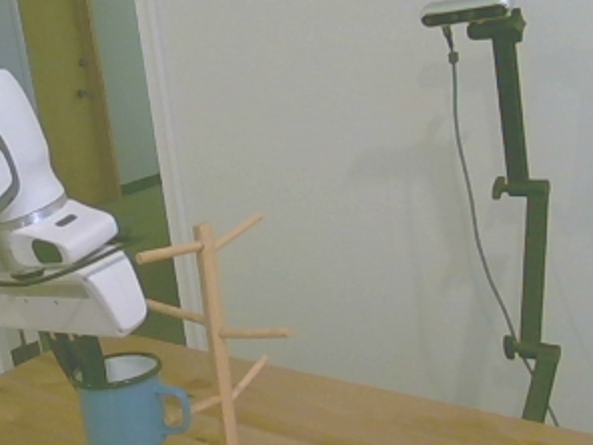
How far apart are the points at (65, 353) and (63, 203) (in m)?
0.157
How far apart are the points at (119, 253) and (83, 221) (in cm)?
4.2
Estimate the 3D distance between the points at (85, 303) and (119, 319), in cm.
4.0
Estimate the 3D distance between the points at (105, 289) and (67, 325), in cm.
8.4
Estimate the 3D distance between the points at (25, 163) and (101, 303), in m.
0.138
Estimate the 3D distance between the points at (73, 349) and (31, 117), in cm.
22.7
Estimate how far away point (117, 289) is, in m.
0.689
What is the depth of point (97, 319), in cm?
70.8
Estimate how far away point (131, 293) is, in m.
0.701
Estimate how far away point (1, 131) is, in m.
0.664
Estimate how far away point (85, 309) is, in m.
0.712
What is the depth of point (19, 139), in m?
0.677
